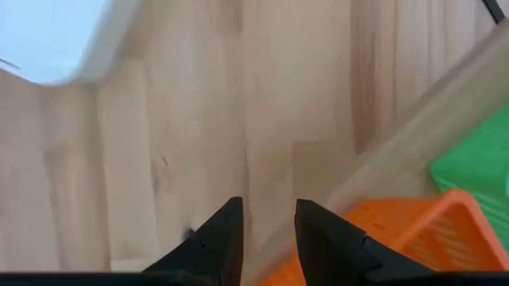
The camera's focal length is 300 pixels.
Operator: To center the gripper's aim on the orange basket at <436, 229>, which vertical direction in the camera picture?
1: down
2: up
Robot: 1
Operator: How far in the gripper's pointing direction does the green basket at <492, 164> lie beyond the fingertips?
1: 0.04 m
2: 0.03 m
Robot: 2
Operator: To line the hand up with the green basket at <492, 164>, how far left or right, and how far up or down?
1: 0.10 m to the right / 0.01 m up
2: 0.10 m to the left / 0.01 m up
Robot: 1
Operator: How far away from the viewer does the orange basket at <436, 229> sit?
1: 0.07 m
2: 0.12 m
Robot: 2
